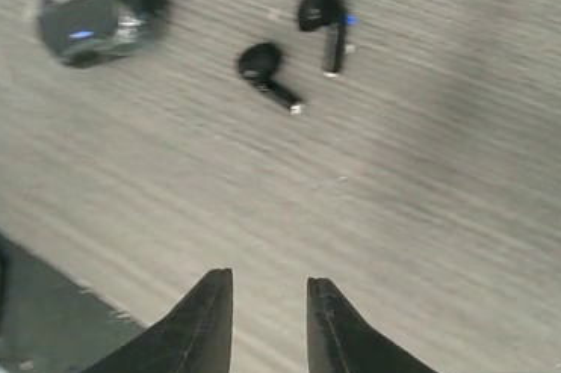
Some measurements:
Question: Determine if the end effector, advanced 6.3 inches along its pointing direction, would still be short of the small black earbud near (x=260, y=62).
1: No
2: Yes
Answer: 1

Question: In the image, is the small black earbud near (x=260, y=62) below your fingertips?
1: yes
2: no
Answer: 2

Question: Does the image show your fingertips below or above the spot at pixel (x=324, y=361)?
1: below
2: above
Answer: 2

